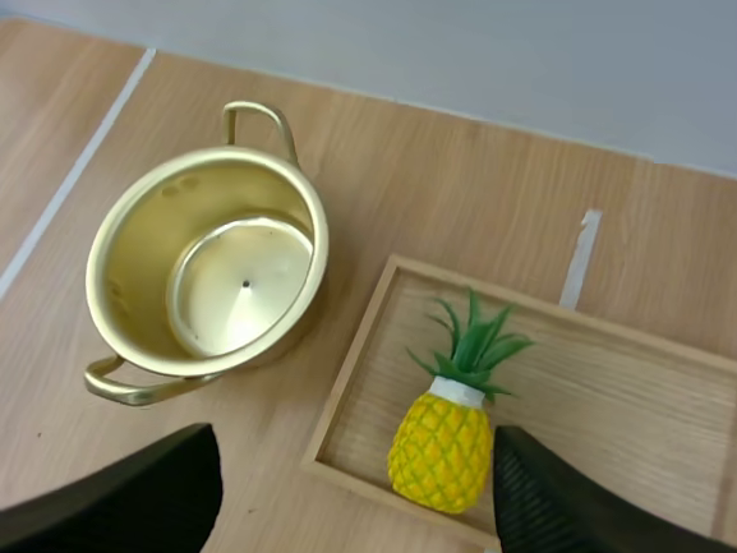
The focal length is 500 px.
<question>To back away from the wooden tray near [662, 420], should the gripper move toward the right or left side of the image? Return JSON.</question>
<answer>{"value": "left"}</answer>
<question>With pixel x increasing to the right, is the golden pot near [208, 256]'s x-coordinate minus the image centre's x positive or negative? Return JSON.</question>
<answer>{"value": "negative"}</answer>
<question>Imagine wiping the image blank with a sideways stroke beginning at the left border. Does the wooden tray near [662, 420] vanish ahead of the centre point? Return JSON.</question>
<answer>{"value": "no"}</answer>
